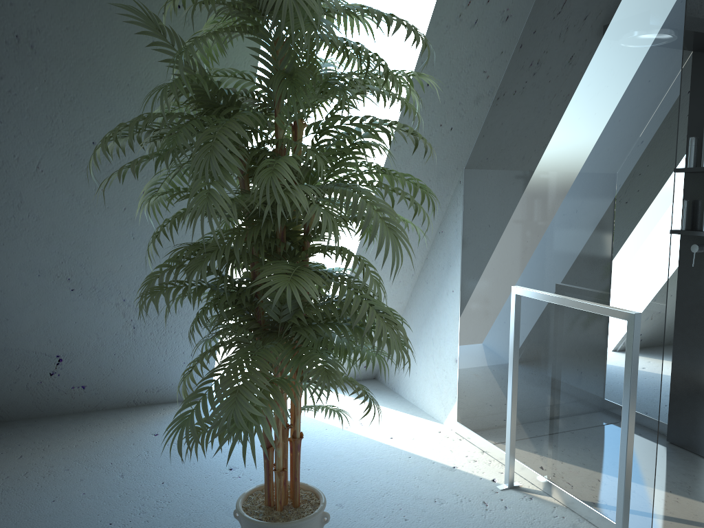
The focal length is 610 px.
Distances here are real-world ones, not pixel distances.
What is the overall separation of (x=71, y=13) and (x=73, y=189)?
2.36 ft

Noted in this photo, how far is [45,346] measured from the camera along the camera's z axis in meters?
3.01

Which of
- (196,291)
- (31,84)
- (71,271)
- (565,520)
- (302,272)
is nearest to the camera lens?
(302,272)

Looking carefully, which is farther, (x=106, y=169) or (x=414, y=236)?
(x=414, y=236)

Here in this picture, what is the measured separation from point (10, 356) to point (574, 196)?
8.86ft

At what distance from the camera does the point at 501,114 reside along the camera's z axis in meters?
2.74

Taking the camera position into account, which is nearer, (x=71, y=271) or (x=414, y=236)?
(x=71, y=271)

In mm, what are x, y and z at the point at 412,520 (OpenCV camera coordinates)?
(232, 975, 2320)

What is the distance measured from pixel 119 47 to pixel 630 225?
188 cm

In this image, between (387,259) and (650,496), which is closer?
(650,496)

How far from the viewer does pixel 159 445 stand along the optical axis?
9.84 feet

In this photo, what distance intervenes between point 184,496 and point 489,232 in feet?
5.77

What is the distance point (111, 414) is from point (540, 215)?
252 cm

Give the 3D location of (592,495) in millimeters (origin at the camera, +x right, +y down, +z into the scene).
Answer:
(908, 872, 2299)

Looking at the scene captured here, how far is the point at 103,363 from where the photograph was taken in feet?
10.6

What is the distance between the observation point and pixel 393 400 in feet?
12.1

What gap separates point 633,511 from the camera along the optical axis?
212 cm

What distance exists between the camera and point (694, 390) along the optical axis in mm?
2944

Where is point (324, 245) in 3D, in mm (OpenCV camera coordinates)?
(-78, -52, 1742)

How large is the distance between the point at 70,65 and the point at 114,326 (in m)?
1.38

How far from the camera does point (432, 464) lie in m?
2.81

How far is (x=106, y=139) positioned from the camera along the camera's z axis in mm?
1672

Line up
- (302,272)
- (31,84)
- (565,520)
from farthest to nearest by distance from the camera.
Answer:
(565,520), (31,84), (302,272)
